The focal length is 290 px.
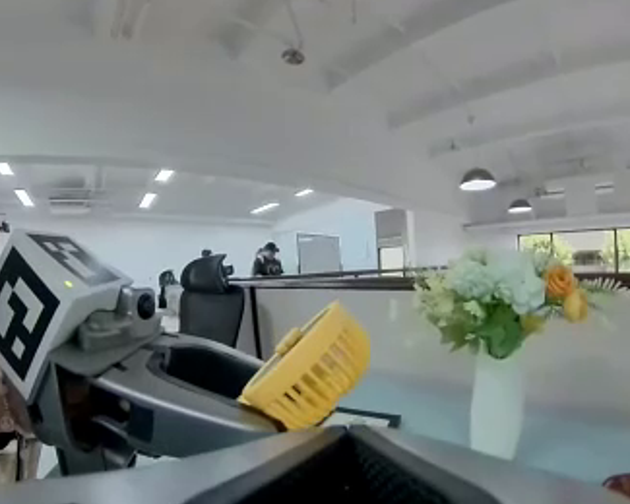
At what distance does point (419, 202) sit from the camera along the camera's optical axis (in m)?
4.95

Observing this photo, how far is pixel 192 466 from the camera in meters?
0.06

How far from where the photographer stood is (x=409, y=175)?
15.896ft

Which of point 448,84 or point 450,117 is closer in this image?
point 448,84

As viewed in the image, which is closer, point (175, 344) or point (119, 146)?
point (175, 344)

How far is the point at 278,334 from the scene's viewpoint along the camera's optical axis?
1177 millimetres

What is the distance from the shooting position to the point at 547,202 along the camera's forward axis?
4616mm

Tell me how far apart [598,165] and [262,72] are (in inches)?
223.94

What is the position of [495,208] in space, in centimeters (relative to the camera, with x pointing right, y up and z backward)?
(352.6, 93.9, -516.7)

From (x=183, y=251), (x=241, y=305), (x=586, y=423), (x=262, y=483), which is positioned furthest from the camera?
(x=183, y=251)

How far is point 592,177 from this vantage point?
3.96 metres

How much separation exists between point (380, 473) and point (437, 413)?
0.53 m

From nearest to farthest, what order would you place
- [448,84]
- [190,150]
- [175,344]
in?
1. [175,344]
2. [190,150]
3. [448,84]

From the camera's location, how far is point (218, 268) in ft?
4.04

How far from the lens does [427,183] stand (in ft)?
16.74

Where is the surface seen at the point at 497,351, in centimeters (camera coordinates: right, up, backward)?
(23.1, -12.4, -31.6)

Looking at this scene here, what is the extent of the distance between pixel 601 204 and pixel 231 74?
6.17 meters

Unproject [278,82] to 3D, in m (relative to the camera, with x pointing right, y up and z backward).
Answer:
(-0.471, 2.056, -3.366)

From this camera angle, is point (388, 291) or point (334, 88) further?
point (334, 88)

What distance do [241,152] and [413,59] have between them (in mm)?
2379

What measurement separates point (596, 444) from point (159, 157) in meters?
3.19

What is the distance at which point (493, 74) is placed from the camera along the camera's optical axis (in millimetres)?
3192

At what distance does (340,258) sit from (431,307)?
4.95 meters
